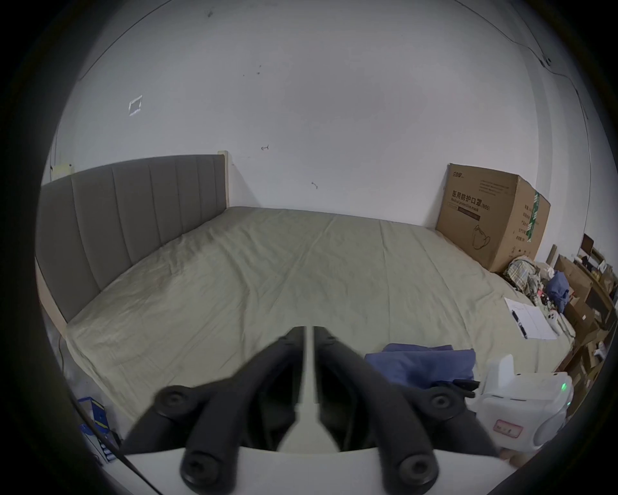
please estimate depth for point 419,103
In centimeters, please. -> 79.3 cm
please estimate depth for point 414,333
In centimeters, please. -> 32.9 cm
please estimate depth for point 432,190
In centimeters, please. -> 104.6 cm
